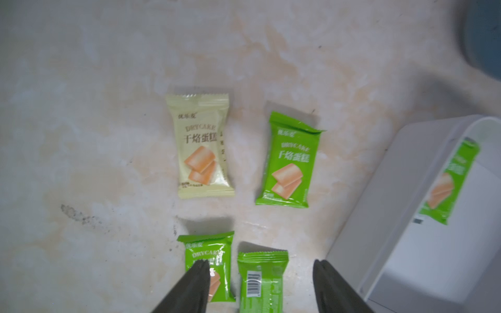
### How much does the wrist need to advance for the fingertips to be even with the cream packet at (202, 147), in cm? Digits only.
8.4

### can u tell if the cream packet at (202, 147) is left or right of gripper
left

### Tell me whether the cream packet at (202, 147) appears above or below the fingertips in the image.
above

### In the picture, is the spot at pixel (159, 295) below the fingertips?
yes

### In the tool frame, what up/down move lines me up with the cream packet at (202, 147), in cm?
2.8 up

